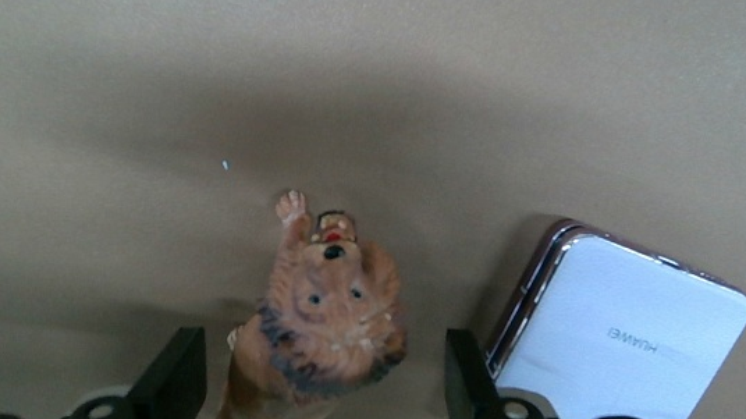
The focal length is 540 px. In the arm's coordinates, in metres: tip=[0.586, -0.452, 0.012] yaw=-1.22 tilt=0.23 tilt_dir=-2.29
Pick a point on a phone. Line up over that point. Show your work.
Phone: pixel (613, 329)
Spot straight below the gripper: (325, 352)
Error right in the image ≈ 0.098 m
Error up in the image ≈ -0.007 m (measured in the arm's xy plane; from this camera angle, the point appears above the landing spot)
Image right, in the arm's axes = (cos(yaw), sin(yaw)) = (cos(-1.22), sin(-1.22)) = (0.344, -0.939)
Image up, in the arm's axes = (-sin(yaw), cos(yaw)) = (0.939, 0.344)
Move = error right × image right + error up × image up = 0.098 × (0.344, -0.939) + (-0.007) × (0.939, 0.344) = (0.027, -0.094) m
Target = tip + move = (0.586, -0.452) + (0.027, -0.094) = (0.613, -0.546) m
Distance to move = √(0.027² + (-0.094)²) = 0.098 m
Lined up before moving (within 0.02 m)? 0.098 ≥ 0.02, so no
